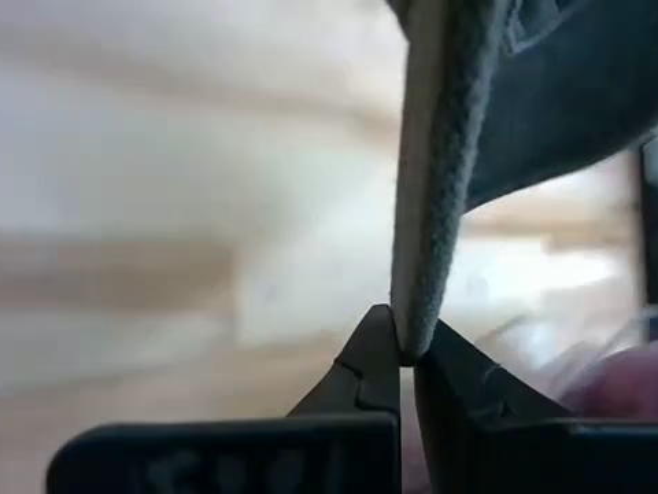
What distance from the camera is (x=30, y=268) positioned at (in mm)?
134

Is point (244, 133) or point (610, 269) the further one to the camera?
point (610, 269)

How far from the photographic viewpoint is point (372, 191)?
22.5cm

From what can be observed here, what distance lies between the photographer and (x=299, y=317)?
19.3 centimetres

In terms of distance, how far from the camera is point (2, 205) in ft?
0.431

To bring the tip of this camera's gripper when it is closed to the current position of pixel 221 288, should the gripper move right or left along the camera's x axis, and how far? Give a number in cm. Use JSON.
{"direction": "left", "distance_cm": 6.0}

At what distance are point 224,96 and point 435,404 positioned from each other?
0.143 meters

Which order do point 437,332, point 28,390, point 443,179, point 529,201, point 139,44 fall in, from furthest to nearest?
point 529,201 → point 139,44 → point 28,390 → point 437,332 → point 443,179

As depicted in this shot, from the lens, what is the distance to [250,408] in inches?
6.92

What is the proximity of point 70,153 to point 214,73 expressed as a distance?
0.060m

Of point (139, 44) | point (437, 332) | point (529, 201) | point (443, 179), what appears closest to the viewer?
point (443, 179)

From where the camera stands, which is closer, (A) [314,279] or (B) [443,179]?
(B) [443,179]

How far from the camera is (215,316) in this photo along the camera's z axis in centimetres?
16.9

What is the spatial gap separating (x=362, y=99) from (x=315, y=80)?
30mm

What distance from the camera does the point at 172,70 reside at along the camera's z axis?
16.3cm

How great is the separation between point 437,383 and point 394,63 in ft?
0.682

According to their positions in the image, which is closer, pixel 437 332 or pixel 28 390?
pixel 437 332

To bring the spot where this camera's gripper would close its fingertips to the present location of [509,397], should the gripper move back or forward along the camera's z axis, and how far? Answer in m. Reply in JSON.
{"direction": "back", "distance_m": 0.046}

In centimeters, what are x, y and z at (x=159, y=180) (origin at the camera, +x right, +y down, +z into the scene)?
(-5.8, -2.3, 15.9)

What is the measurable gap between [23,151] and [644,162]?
653 millimetres

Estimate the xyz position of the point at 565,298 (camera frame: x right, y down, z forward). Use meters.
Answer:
(0.206, 0.045, 0.369)

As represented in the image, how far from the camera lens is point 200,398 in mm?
164

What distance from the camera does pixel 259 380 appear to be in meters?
0.179

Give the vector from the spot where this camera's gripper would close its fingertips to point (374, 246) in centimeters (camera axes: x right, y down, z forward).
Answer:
(0.4, -2.0, 11.6)

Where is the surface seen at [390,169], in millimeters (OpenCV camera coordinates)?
(33, -41, 234)

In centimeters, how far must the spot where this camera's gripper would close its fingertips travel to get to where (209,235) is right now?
9.2

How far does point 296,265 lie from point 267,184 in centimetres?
3.6
